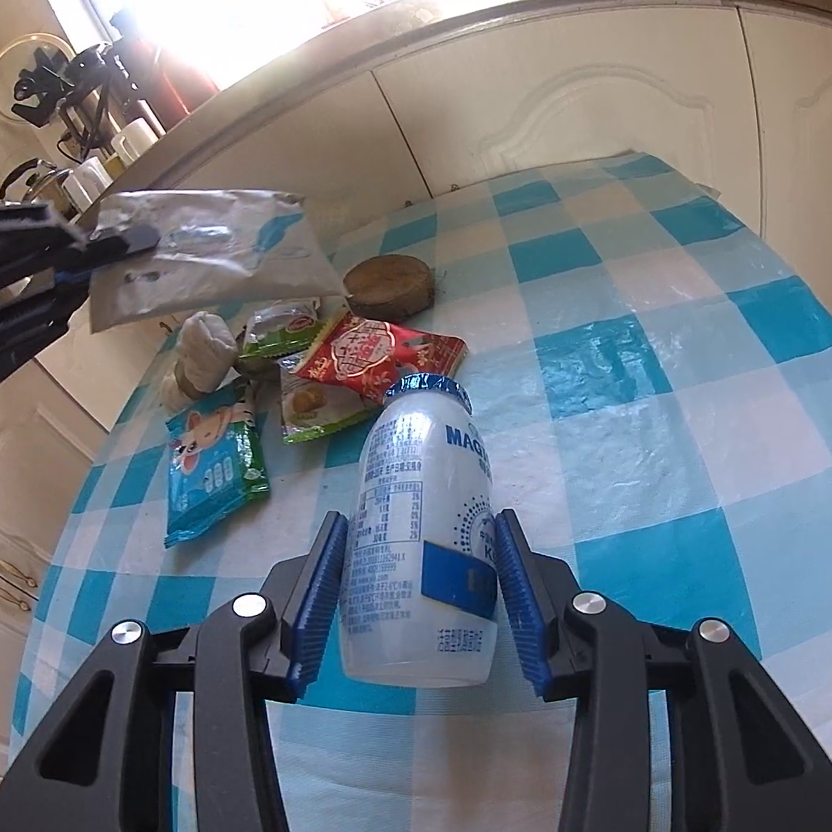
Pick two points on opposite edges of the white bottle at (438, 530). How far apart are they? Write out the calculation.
Actual span ≈ 3.7 cm
Edge pixels: (350, 530), (493, 530)
Span in pixels = 493 − 350 = 143 px
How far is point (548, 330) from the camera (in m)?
0.214
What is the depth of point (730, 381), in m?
0.149
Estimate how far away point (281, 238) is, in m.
0.216
